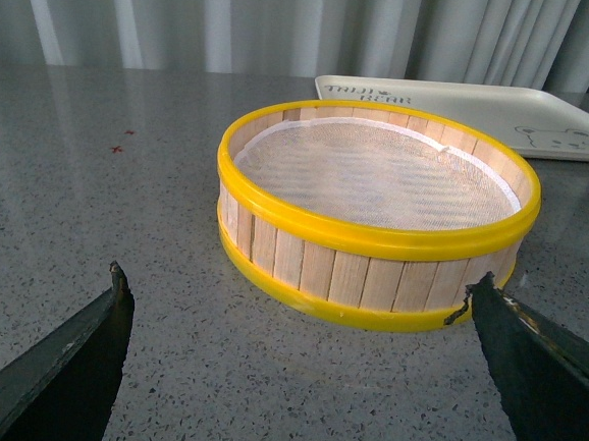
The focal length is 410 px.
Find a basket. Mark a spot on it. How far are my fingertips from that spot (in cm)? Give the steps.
Where the fingertips would meet: pixel (298, 296), depth: about 10.2 cm
Basket: pixel (359, 275), depth: about 21.6 cm
Forward = object depth - fingertip depth = 21.6 - 10.2 = 11.4 cm
Right of the fingertips: about 4.2 cm
Down from the fingertips: about 1.3 cm
Distance = sqrt(forward^2 + right^2 + down^2) = sqrt(11.4^2 + 4.2^2 + 1.3^2) = 12.2 cm
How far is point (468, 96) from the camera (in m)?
0.687
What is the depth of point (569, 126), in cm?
57.1
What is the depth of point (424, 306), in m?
0.225
